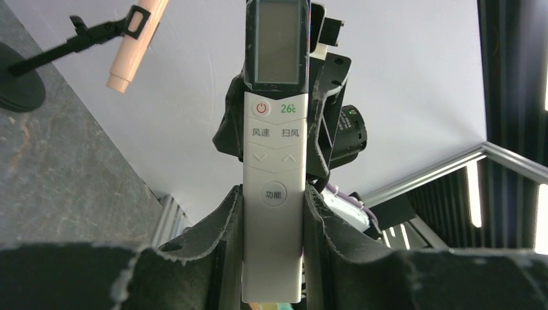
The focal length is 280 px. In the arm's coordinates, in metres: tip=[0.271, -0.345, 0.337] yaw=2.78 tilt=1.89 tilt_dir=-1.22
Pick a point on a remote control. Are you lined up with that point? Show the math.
Remote control: at (278, 17)
Where the gripper would land if lowered straight down: left of the image
Error right in the image ≈ -0.072 m (as if seen from straight overhead; perspective puts the point's pixel right of the landing spot)
Error up in the image ≈ -0.019 m
Image right, in the arm's axes = (cos(yaw), sin(yaw)) = (cos(2.78), sin(2.78)) = (-0.935, 0.354)
Image up, in the arm's axes = (-sin(yaw), cos(yaw)) = (-0.354, -0.935)
Move = error right · image right + error up · image up = -0.072 · (-0.935, 0.354) + (-0.019) · (-0.354, -0.935) = (0.074, -0.008) m
New position = tip + move = (0.271, -0.345) + (0.074, -0.008) = (0.345, -0.353) m
Length of the move = √(0.074² + (-0.008)²) = 0.074 m
Lined up (within 0.02 m)? 0.074 ≥ 0.02, so no
